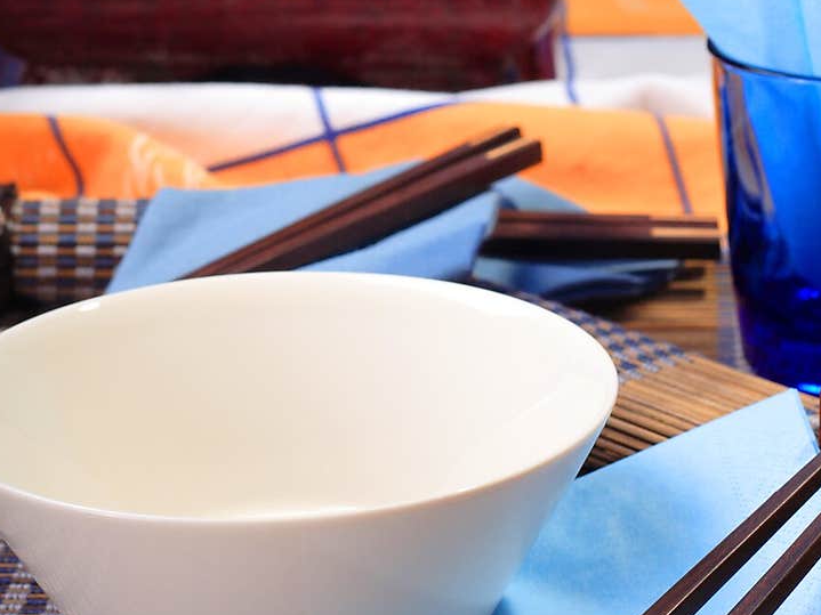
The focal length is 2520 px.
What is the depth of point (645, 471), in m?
0.603
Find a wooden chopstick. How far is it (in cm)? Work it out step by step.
Position in the image: (383, 208)
Edges: (179, 277), (538, 144)
Span in the image = √((538 − 179)² + (277 − 144)²) = 383 px
Real span ≈ 10.7 cm
Depth = focal length × real span ÷ span in the image = 2520 × 10.7 ÷ 383 = 70.4 cm
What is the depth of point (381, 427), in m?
0.589
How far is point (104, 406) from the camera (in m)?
0.576
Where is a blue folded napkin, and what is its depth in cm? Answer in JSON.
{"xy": [614, 582], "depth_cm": 56.8}
